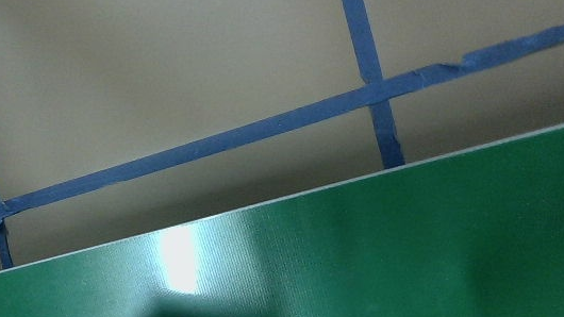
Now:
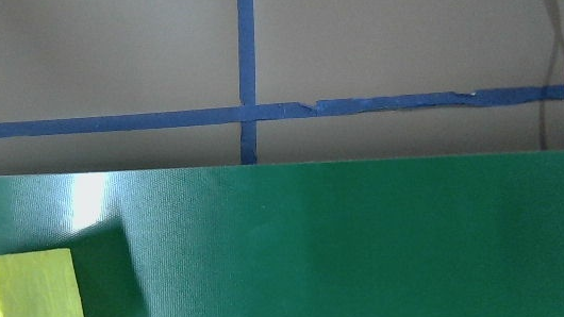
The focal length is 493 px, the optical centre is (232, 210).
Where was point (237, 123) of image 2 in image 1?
[366, 108]
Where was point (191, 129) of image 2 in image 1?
[309, 128]
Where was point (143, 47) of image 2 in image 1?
[228, 47]
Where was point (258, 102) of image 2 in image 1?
[386, 76]
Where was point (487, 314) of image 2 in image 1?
out of view
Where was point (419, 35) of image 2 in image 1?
out of view
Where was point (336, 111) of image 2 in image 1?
[493, 61]
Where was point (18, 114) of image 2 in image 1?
[105, 159]
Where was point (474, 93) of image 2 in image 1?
out of view
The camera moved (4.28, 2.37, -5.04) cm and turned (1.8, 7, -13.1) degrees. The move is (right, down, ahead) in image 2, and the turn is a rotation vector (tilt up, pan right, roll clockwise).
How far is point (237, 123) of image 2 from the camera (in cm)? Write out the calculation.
Same point in image 1: (366, 108)
Lens distortion: small
Corrected for the turn = (366, 108) rotated by (-1.8, -7, 13.1) degrees = (320, 152)
Parallax in x = 320 - 237 = 83 px
Pixels from centre = 320 - 232 = 88 px
Depth = (focal length * move right - pixels from centre * move ahead) / parallax = (493 * 4.28 - 88 * (-5.04)) / 83 = (2110.04 - (-443.52)) / 83 = 2553.56 / 83 = 30.8 cm
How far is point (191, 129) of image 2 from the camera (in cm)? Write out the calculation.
Same point in image 1: (309, 128)
Lens distortion: small
Corrected for the turn = (309, 128) rotated by (-1.8, -7, 13.1) degrees = (263, 157)
Parallax in x = 263 - 191 = 72 px
Pixels from centre = 263 - 232 = 31 px
Depth = (focal length * move right - pixels from centre * move ahead) / parallax = (493 * 4.28 - 31 * (-5.04)) / 72 = (2110.04 - (-156.24)) / 72 = 2266.28 / 72 = 31.5 cm
